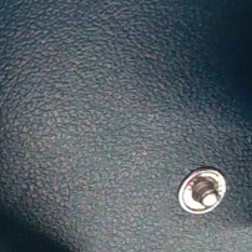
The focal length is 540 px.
The photo places the card holder at (x=127, y=38) at a depth of 8.3 cm.
Measured from the camera, the spot at pixel (x=225, y=175) is 10.1 cm away.
Relative to the camera, the spot at pixel (x=111, y=119) sits at a depth of 8.6 cm.
A straight line from the spot at pixel (x=191, y=184) to the card holder at (x=127, y=38) would be 3.0 cm long.
The camera depth at the spot at pixel (x=57, y=141) is 8.2 cm.
